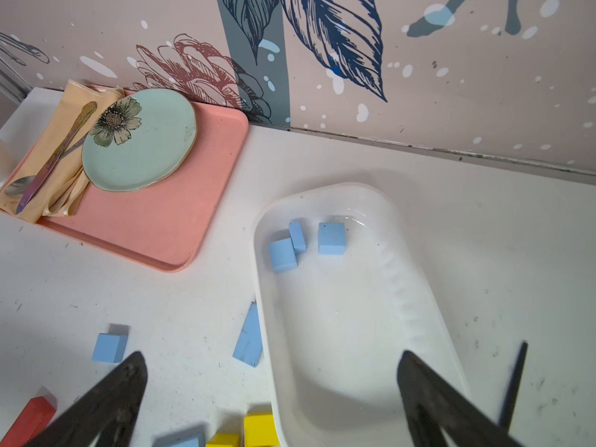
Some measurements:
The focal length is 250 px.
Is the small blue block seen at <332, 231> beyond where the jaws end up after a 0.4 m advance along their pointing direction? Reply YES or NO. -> NO
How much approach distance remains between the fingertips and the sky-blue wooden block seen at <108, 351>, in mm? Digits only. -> 140
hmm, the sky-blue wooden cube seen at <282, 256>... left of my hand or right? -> right
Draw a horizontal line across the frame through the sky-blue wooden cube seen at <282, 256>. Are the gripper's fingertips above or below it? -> below
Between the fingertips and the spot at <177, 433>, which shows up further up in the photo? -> the fingertips
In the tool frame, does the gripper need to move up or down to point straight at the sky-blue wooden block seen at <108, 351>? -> down
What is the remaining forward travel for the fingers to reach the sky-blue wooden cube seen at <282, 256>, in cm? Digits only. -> 18.7
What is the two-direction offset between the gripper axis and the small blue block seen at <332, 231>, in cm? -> right by 7.0, then down by 5.9
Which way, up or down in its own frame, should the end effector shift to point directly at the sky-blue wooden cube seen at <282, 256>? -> down
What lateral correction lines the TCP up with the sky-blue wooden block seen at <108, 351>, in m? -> left by 0.198
